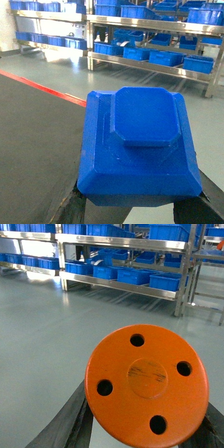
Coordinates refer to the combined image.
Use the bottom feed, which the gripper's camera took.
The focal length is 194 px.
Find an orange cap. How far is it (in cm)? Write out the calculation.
Position in the image: (147, 383)
Edges: (85, 386), (208, 386)
Apparent span = 208 - 85 = 123 px
Real span ≈ 4.2 cm
Depth = focal length · real span / apparent span = 194 · 4.2 / 123 = 6.6 cm
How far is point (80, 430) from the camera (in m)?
0.07
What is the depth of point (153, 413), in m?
0.07
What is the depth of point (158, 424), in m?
0.07
